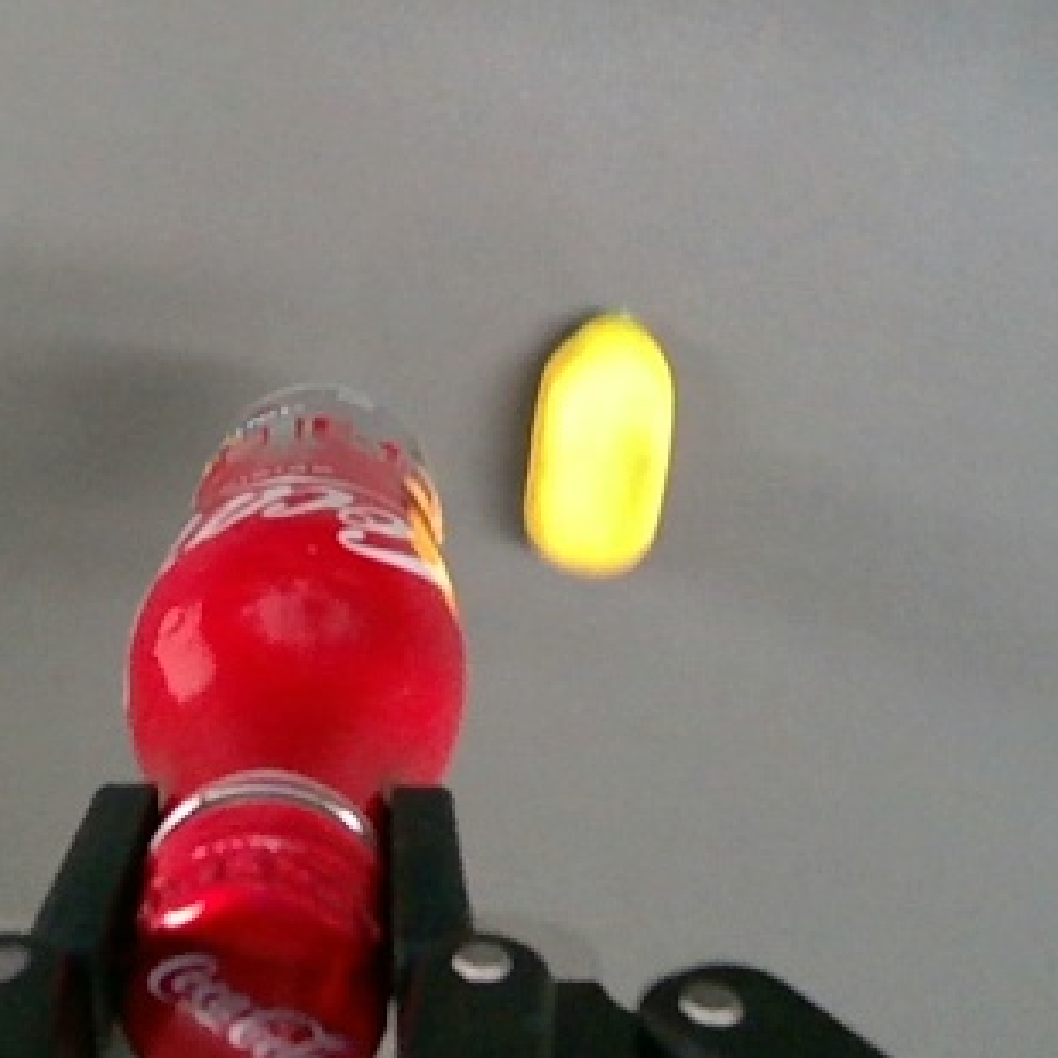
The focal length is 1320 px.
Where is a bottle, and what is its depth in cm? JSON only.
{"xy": [296, 683], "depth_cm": 16.0}
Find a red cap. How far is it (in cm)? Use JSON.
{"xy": [258, 998], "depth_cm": 11.9}
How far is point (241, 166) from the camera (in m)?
0.444
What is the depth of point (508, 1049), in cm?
9.6
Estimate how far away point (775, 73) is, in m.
0.428
